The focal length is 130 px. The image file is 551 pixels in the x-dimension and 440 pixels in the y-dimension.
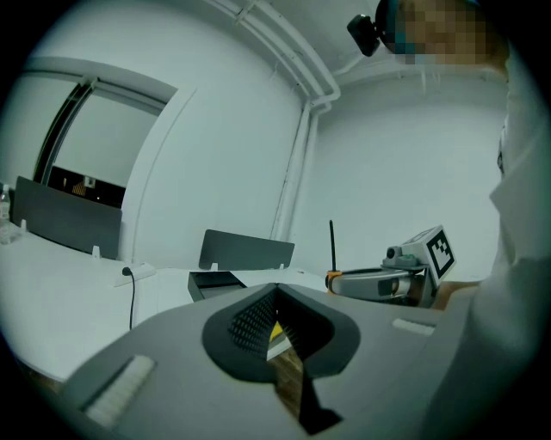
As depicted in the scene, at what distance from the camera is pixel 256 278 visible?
78.5 centimetres

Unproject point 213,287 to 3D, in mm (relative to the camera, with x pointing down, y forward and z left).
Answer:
(266, 442, 244)

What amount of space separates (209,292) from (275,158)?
111.3 cm

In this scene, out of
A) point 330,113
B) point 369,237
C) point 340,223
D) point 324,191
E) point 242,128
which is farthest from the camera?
point 330,113

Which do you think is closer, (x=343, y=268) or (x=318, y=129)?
(x=343, y=268)

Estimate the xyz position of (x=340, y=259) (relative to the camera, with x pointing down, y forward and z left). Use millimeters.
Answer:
(357, 1062, -574)

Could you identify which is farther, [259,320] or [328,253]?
[328,253]

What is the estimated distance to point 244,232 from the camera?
963 mm

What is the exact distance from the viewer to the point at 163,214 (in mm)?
580

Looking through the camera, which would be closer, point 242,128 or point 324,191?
point 242,128

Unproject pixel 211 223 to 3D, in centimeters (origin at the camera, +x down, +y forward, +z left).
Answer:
(3.0, 78.3, 41.4)

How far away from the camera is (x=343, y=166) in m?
1.21

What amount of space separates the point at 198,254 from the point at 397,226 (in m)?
1.49

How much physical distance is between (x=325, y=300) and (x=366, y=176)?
1.37 m

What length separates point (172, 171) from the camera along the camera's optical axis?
590mm

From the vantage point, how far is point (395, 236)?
82.6cm

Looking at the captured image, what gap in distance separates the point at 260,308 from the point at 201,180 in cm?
83.4

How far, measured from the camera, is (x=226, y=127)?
77.1 centimetres

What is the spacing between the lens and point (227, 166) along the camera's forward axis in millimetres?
821

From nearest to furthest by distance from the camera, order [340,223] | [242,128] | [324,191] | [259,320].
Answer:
[259,320] < [242,128] < [340,223] < [324,191]

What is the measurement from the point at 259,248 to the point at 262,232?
0.620ft

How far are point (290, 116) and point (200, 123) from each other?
1005 mm

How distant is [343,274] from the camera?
0.535 ft
